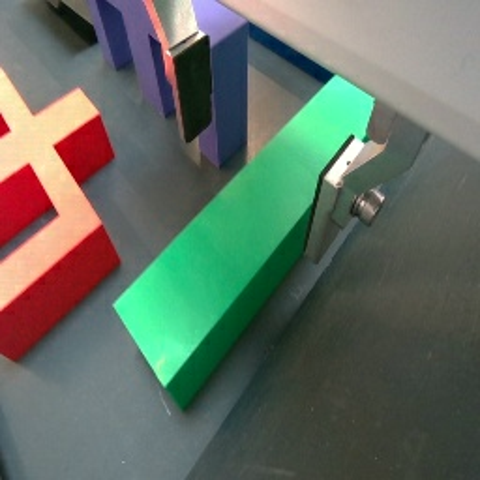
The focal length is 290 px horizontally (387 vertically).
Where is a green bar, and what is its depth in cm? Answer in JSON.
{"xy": [192, 304], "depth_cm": 12.5}
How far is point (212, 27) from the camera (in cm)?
16.2
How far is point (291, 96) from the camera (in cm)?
24.0
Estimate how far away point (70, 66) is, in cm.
27.1
